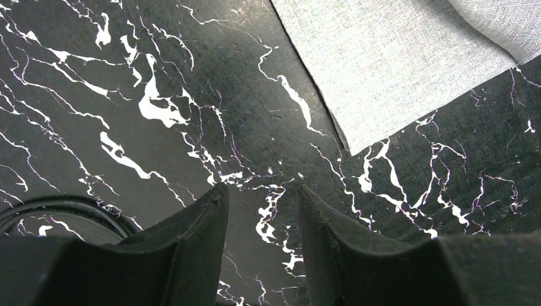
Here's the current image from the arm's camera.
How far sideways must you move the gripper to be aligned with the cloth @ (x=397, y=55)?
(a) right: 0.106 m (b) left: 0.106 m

a

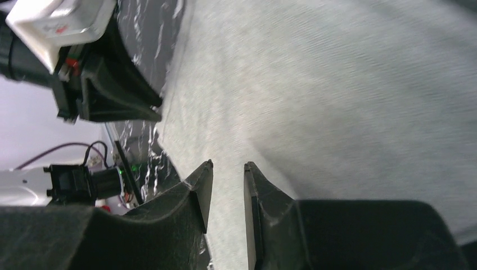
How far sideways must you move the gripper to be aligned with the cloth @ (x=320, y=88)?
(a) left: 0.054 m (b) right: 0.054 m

b

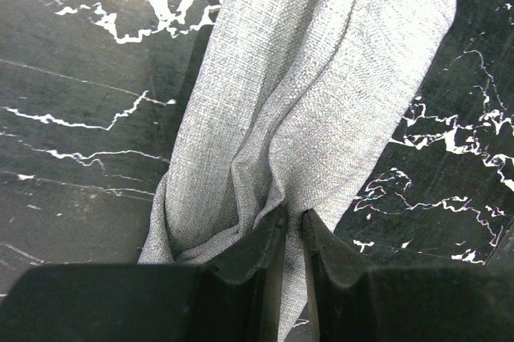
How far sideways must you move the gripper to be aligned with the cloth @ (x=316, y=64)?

right: 0.010 m

